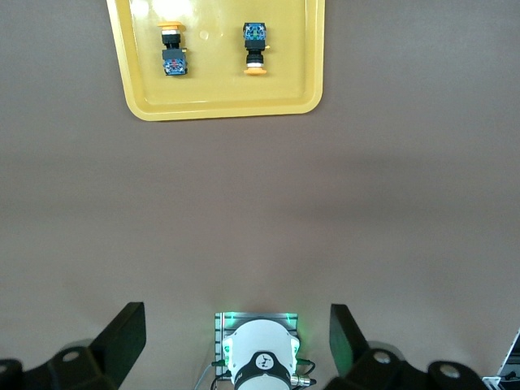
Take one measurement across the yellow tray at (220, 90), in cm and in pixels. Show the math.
True size ≈ 33.5 cm
Opposite edges: (118, 60), (322, 60)
Size in pixels = 322 - 118 = 204 px
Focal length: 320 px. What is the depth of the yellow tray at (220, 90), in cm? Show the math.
Depth = focal length × true size / size in pixels = 320 × 33.5 / 204 = 52.5 cm
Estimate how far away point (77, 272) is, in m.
0.69
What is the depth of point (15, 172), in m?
0.60
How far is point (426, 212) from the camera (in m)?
0.66
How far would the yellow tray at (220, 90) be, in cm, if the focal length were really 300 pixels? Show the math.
Depth = focal length × true size / size in pixels = 300 × 33.5 / 204 = 49.3 cm
